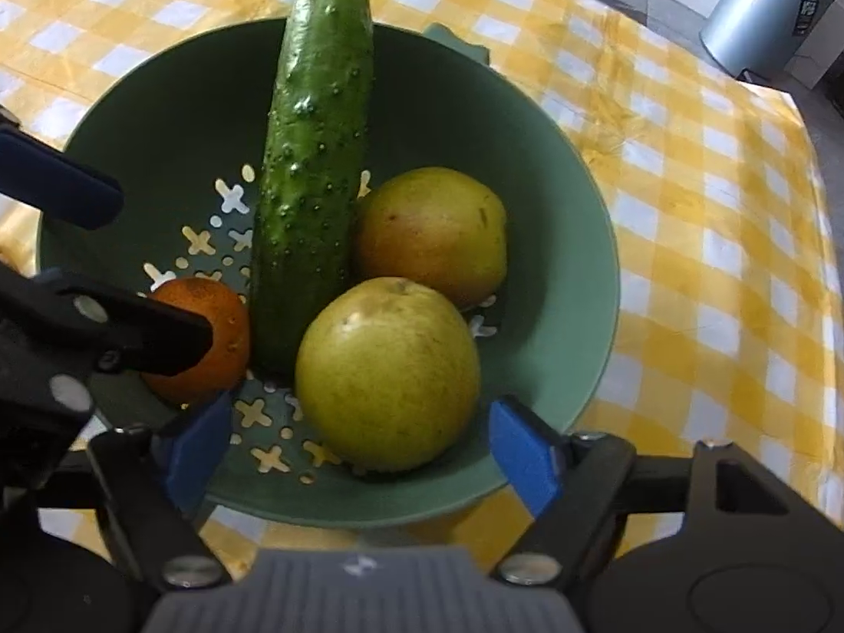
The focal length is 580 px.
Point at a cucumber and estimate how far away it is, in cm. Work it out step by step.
Location: (322, 89)
Endpoints: (261, 166), (359, 180)
Apparent size = √((359 - 261)² + (180 - 166)²) = 99 px
True size ≈ 3.6 cm
Distance from the camera = focal length · true size / apparent size = 580 · 3.6 / 99 = 21.1 cm
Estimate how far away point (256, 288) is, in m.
0.211
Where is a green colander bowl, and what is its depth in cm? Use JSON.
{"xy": [177, 130], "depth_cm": 22.3}
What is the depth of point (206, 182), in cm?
25.4
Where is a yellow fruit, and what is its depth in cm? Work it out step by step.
Location: (386, 366)
Endpoints: (334, 301), (444, 449)
Apparent size = √((444 - 334)² + (449 - 301)²) = 184 px
True size ≈ 6.0 cm
Distance from the camera = focal length · true size / apparent size = 580 · 6.0 / 184 = 18.9 cm
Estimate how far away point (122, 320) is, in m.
0.114
